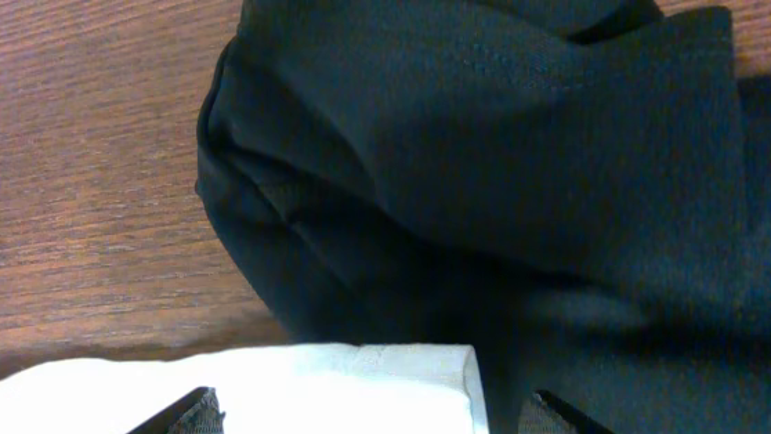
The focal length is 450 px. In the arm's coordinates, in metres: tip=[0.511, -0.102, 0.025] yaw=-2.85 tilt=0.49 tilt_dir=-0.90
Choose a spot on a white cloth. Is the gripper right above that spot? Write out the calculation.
White cloth: pixel (354, 420)
Where the gripper would land: (382, 390)
Offset right in the image ≈ -0.008 m
Offset up in the image ≈ -0.010 m
Image right, in the arm's axes = (cos(yaw), sin(yaw)) = (cos(-2.85), sin(-2.85)) = (-0.958, -0.287)
Image up, in the arm's axes = (-sin(yaw), cos(yaw)) = (0.287, -0.958)
Move = offset right * image right + offset up * image up = -0.008 * (-0.958, -0.287) + (-0.010) * (0.287, -0.958) = (0.005, 0.012) m
New position = tip + move = (0.511, -0.102) + (0.005, 0.012) = (0.516, -0.090) m
Length of the move = sqrt(0.005^2 + 0.012^2) = 0.013 m
Lined up (within 0.02 m)? 0.013 < 0.02, so yes
